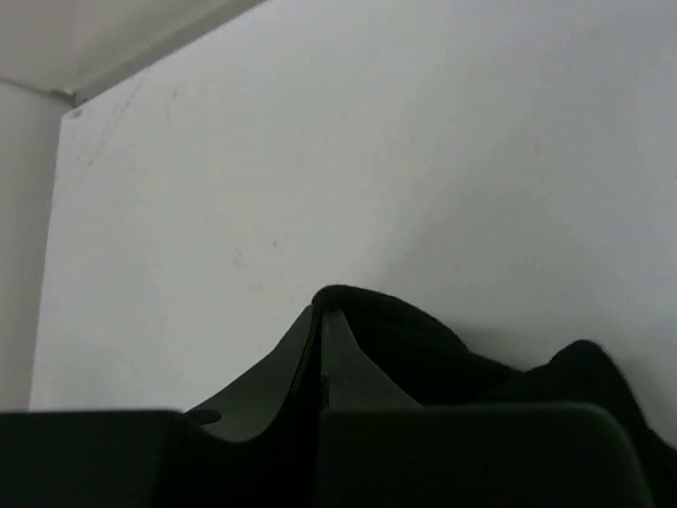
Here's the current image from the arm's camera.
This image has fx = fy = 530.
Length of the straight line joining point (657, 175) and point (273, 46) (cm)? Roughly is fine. About 29 cm.
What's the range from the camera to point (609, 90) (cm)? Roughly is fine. About 23 cm.
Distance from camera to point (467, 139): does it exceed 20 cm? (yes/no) Yes.
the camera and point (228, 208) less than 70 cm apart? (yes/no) Yes.
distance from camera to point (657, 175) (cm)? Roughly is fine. About 22 cm.
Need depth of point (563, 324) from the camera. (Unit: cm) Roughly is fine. About 23 cm.
